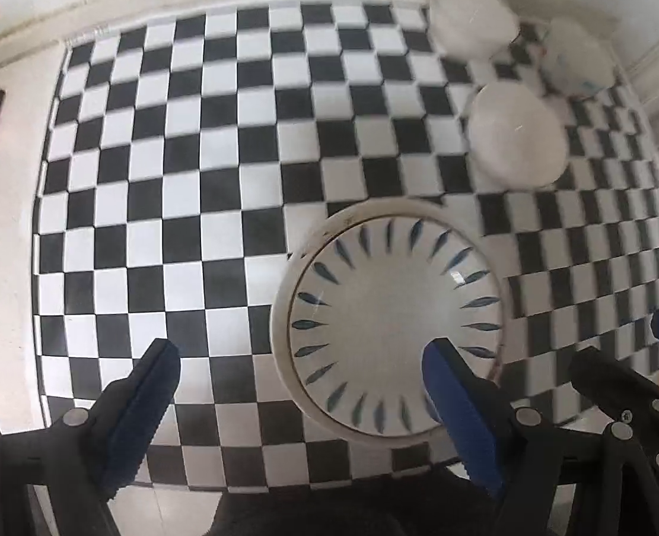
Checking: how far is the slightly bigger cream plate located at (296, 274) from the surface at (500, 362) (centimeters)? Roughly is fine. About 22 centimeters apart.
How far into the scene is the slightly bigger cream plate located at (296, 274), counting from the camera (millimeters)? Around 306 millimeters.
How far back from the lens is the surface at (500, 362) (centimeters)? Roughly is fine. 32 centimeters from the camera.
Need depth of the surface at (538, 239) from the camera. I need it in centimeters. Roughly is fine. That's 36 centimeters.
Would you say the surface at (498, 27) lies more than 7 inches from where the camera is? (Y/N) Y
